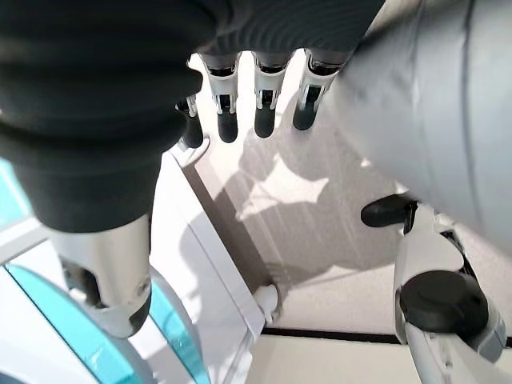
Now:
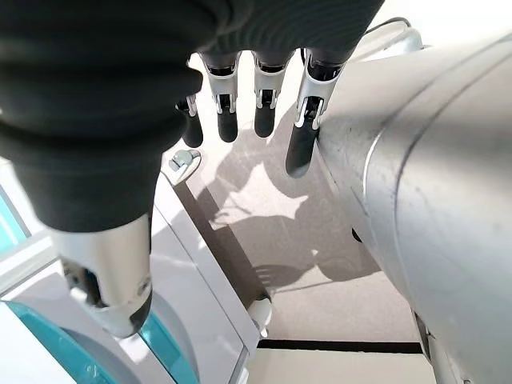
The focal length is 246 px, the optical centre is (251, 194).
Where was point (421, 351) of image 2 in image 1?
hidden
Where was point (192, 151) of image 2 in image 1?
hidden
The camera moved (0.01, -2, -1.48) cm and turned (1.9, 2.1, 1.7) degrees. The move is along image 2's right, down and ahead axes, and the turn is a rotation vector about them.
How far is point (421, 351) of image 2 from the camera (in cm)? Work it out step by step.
Same point in image 1: hidden, so can't triangulate
Depth by eye: about 69.3 cm
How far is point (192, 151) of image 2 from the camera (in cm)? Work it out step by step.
Same point in image 1: hidden, so can't triangulate
Depth by eye: about 67.4 cm
